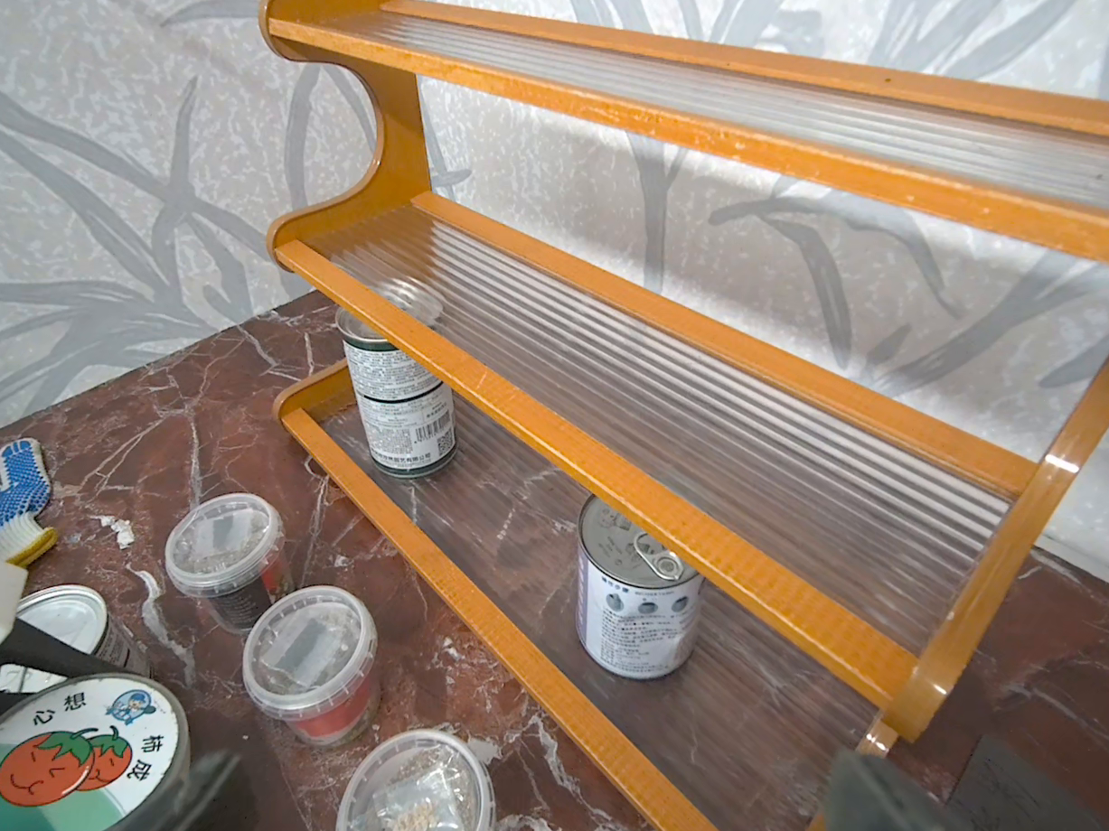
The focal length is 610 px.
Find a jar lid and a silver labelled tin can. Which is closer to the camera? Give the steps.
Jar lid: pixel (228, 533), depth ≈ 39.9 cm
Silver labelled tin can: pixel (638, 612), depth ≈ 32.5 cm
Depths: 32.5 < 39.9
Closer to the camera: silver labelled tin can
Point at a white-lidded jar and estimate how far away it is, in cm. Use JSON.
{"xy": [415, 823], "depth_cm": 27.4}
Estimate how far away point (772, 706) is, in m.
0.360
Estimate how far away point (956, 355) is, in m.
0.463
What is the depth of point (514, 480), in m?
0.502
